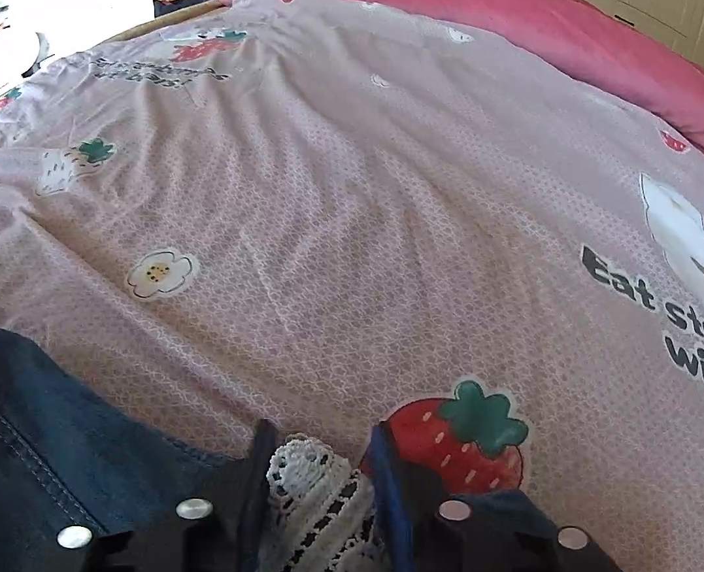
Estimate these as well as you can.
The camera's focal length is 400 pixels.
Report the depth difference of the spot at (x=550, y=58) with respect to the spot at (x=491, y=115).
The camera's distance to the spot at (x=550, y=58) is greater than its distance to the spot at (x=491, y=115) by 13.2 centimeters.

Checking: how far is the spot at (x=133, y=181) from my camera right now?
The photo places the spot at (x=133, y=181) at a depth of 21.8 centimeters.

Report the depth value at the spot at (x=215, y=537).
The depth of the spot at (x=215, y=537) is 6.3 centimeters.

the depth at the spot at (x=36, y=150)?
The distance from the camera to the spot at (x=36, y=150) is 24.6 centimeters.

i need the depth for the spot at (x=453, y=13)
In camera coordinates, the spot at (x=453, y=13) has a depth of 46.3 centimeters.

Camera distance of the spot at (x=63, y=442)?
The spot at (x=63, y=442) sits 9.6 centimeters from the camera.

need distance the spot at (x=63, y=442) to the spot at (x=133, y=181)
The spot at (x=63, y=442) and the spot at (x=133, y=181) are 17.4 centimeters apart.

